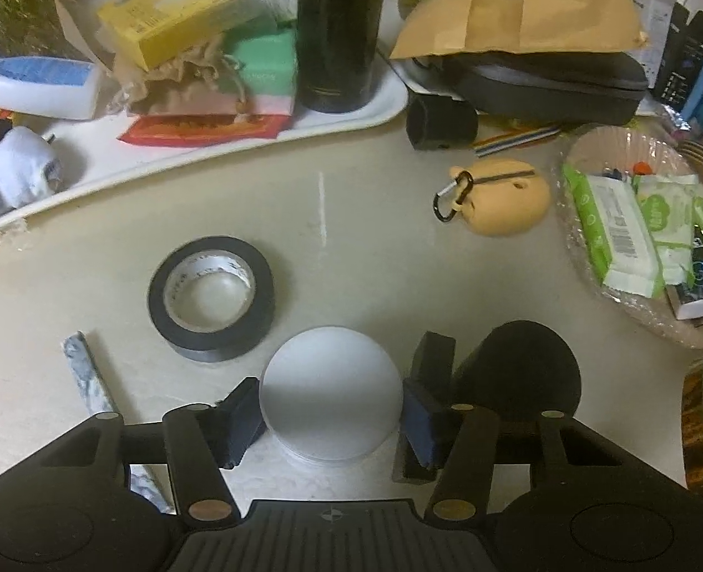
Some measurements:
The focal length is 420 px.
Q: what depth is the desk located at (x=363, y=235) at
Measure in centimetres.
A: Roughly 26.3 cm
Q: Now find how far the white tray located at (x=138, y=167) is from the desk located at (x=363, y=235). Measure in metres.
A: Roughly 0.167 m
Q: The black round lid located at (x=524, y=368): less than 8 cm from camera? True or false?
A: False
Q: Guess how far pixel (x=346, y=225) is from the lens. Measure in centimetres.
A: Roughly 26.6 cm
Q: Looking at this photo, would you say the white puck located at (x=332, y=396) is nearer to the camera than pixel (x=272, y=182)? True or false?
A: True
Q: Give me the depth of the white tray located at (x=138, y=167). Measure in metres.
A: Roughly 0.260 m
